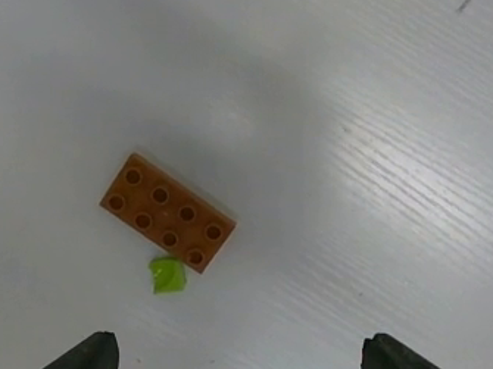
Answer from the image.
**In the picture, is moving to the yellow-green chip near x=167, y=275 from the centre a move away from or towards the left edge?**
towards

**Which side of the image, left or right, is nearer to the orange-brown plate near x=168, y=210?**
left

